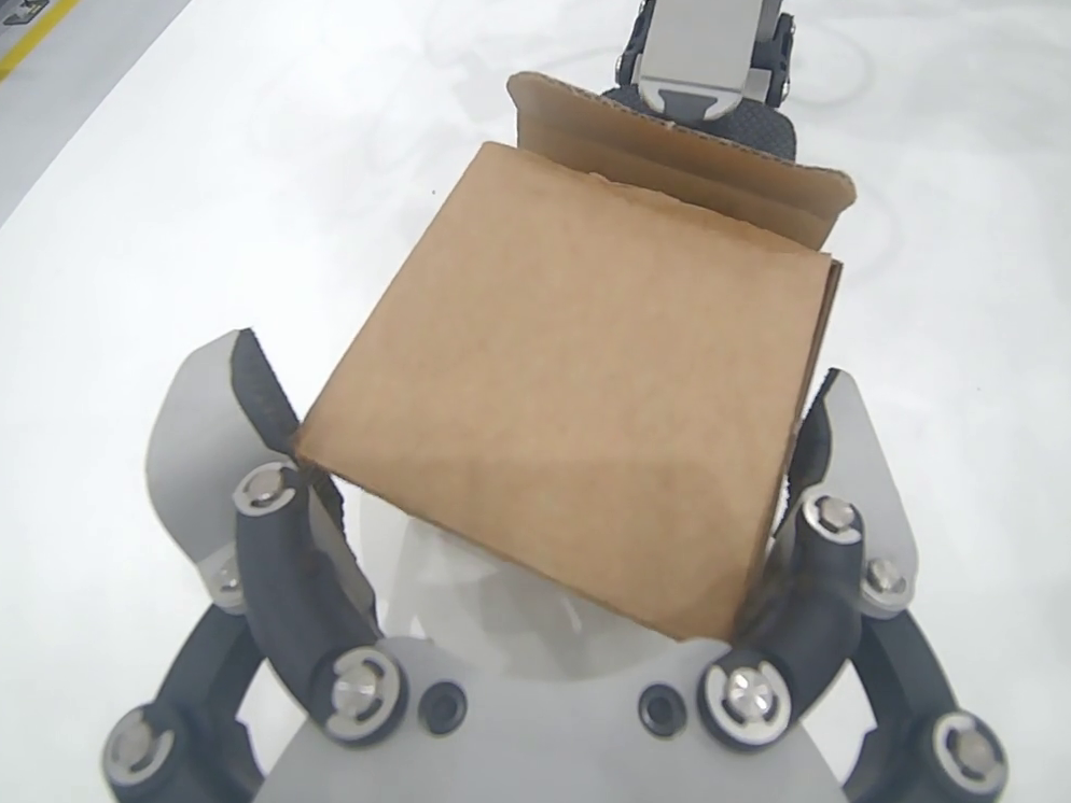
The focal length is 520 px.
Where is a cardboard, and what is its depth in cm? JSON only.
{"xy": [581, 375], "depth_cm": 9.5}
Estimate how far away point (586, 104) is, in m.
0.109
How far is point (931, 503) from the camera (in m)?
0.161
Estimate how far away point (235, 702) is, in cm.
7.3
